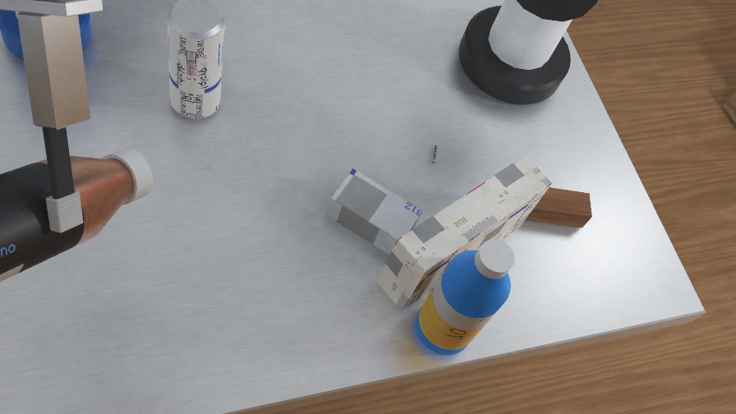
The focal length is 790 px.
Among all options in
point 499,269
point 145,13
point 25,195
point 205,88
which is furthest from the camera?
point 145,13

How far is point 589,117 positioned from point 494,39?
15.2cm

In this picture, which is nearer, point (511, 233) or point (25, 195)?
point (25, 195)

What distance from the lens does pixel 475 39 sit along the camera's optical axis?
36.79 inches

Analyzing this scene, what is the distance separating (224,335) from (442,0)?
524 millimetres

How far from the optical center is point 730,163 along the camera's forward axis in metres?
1.817

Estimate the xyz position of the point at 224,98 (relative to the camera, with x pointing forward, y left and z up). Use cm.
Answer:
(86.5, 15.7, 11.9)

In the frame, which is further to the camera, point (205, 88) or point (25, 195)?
point (205, 88)

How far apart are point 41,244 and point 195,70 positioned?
1.371 feet

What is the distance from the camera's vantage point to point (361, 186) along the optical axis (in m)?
0.800

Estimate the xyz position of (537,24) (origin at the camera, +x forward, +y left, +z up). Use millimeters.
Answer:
(863, -185, 200)

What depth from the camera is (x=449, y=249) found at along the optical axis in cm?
71.6

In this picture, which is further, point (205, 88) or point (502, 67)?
point (502, 67)

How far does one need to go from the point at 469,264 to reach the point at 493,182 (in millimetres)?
128

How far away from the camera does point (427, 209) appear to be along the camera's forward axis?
844 millimetres

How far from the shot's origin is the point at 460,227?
2.395ft

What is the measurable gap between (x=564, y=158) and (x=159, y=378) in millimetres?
510

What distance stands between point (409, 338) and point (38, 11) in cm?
51.2

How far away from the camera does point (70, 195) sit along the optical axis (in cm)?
38.1

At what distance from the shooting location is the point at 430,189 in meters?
0.857

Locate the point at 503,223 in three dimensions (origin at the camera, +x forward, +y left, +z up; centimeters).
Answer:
(76.8, -13.2, -1.6)

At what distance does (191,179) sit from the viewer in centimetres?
80.6

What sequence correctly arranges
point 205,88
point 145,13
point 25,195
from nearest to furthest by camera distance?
point 25,195, point 205,88, point 145,13
